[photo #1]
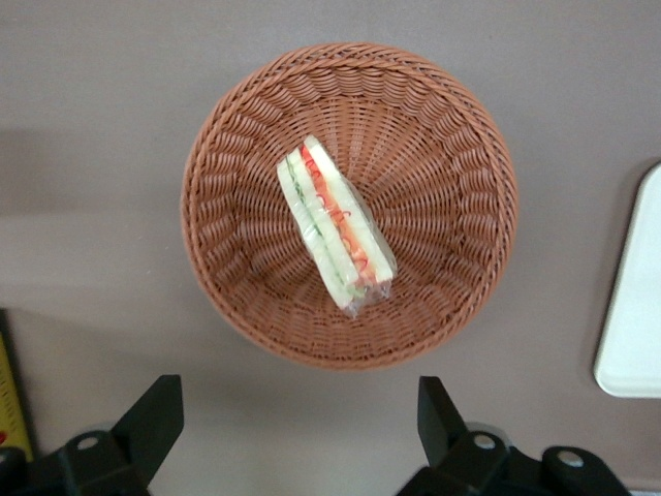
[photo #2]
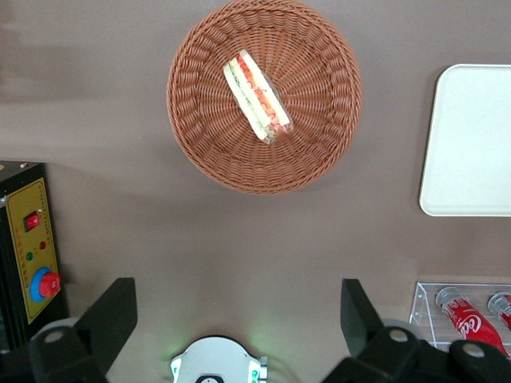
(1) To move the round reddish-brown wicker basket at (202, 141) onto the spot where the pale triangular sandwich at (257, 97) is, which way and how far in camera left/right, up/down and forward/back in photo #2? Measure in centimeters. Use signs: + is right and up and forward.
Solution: +9.2, +5.3, -8.6
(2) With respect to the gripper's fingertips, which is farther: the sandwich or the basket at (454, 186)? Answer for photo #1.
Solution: basket
